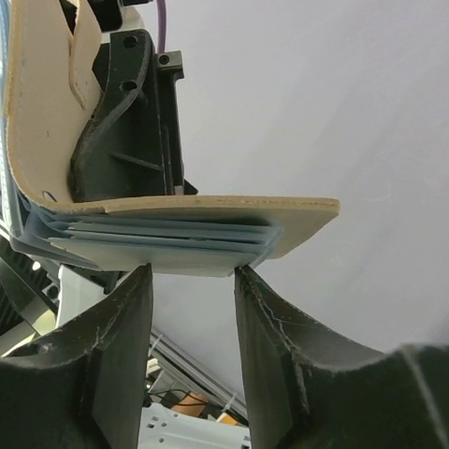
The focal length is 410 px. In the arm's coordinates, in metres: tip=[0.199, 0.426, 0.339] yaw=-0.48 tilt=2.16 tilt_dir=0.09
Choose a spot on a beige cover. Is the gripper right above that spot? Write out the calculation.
Beige cover: pixel (54, 93)
Spot straight below the gripper: (192, 271)
Gap right in the image ~ 0.017 m, ignoring height (the point only appears left of the landing spot because of the viewpoint)
Gap up in the image ~ -0.024 m, ignoring height (the point only appears above the landing spot because of the viewpoint)
Image right, in the arm's axes = (cos(yaw), sin(yaw)) = (cos(-0.48), sin(-0.48)) = (0.887, -0.462)
Image up, in the arm's axes = (-sin(yaw), cos(yaw)) = (0.462, 0.887)
Move = gap right * image right + gap up * image up = 0.017 * (0.887, -0.462) + (-0.024) * (0.462, 0.887) = (0.004, -0.029) m
Goal = tip + move = (0.199, 0.426) + (0.004, -0.029) = (0.203, 0.397) m
Distance to move = sqrt(0.004**2 + (-0.029)**2) = 0.029 m
Lined up (within 0.02 m)? 0.029 >= 0.02, so no
